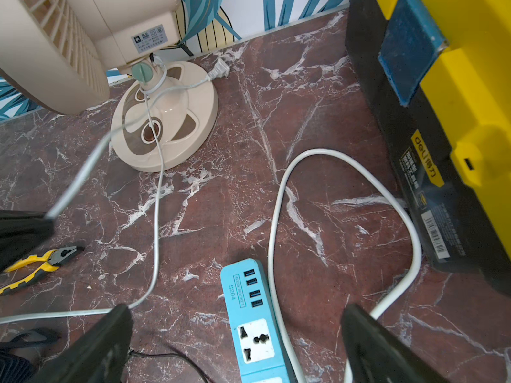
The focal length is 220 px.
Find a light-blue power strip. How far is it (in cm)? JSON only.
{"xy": [265, 369], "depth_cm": 22.4}
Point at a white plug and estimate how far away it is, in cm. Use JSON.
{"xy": [220, 71], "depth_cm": 41.2}
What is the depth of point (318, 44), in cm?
37.1
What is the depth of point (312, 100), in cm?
34.0
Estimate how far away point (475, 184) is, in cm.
13.3
